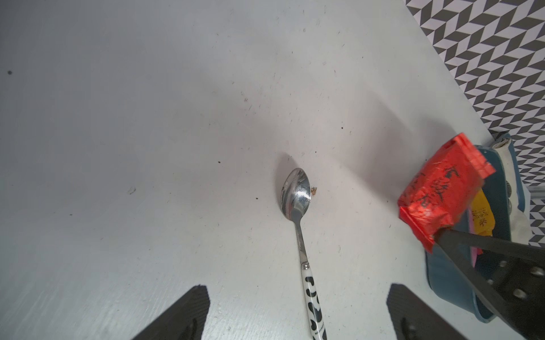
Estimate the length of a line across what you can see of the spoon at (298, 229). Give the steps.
Actual span ≈ 14.4 cm
Edges: (292, 170), (308, 317)
Span in pixels = √((308 − 292)² + (317 − 170)²) = 148 px
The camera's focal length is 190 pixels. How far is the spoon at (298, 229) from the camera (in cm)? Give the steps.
Depth = focal length × actual span ÷ span in pixels = 190 × 14.4 ÷ 148 = 18.5 cm
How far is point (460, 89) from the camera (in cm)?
47.0
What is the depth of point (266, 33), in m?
0.210
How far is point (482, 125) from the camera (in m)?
0.520
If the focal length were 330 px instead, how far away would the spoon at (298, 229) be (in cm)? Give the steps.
Depth = focal length × actual span ÷ span in pixels = 330 × 14.4 ÷ 148 = 32.1 cm
